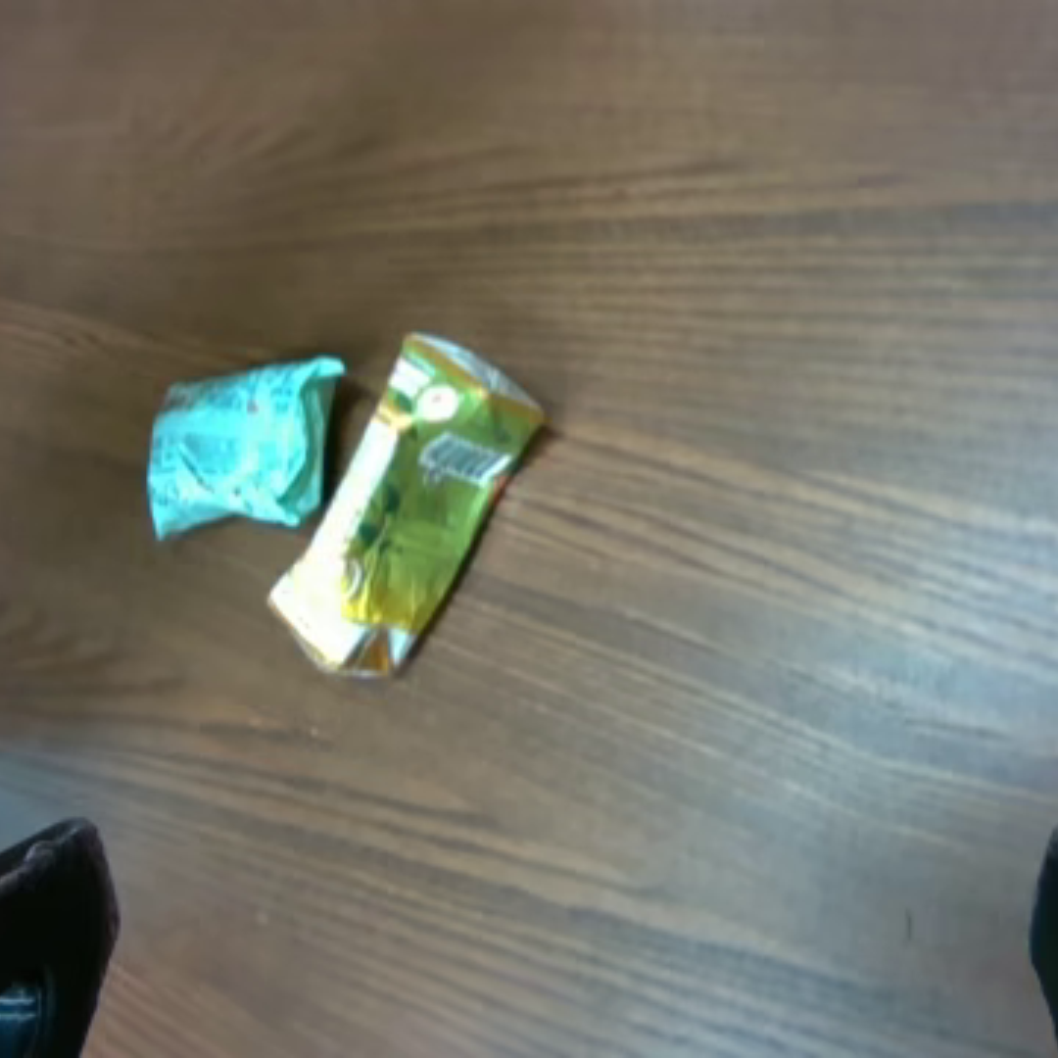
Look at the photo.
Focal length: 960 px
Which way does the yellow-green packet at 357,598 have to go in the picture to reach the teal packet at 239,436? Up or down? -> up
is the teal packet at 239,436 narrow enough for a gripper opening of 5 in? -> yes
